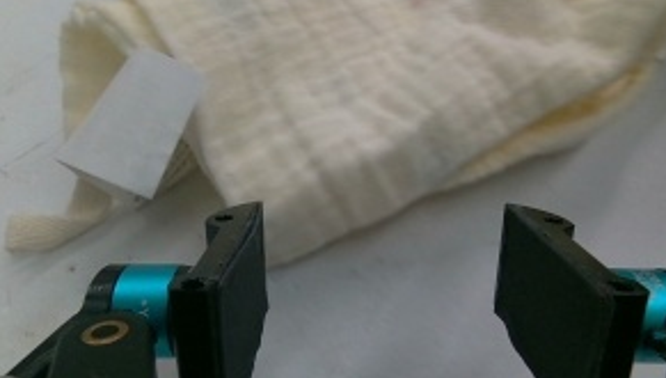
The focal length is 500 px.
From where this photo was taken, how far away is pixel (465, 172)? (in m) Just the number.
0.159

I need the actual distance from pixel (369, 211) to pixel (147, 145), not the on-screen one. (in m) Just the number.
0.063

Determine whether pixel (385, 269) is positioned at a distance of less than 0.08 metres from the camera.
No.

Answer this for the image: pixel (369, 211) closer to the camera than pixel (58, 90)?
Yes.

